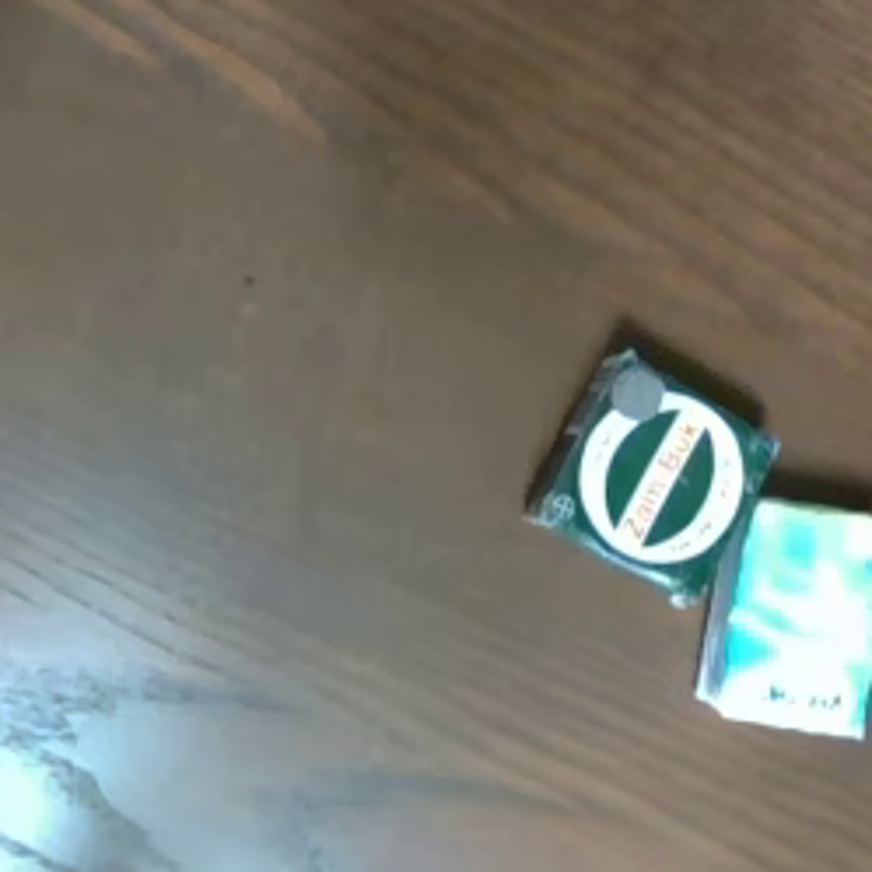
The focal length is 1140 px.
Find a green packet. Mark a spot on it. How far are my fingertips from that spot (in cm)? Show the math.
Where the fingertips would meet: at (387, 805), depth ≈ 9.5 cm
Green packet: at (656, 464), depth ≈ 37.7 cm
Ahead = object depth - fingertip depth = 37.7 - 9.5 = 28.2 cm
Right of the fingertips ≈ 8.6 cm
Down from the fingertips ≈ -1.3 cm
Distance = sqrt(ahead^2 + right^2 + down^2) = sqrt(28.2^2 + 8.6^2 + (-1.3)^2) = 29.5 cm
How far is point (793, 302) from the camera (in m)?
0.409
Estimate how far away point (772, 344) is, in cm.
40.8
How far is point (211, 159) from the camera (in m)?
0.386
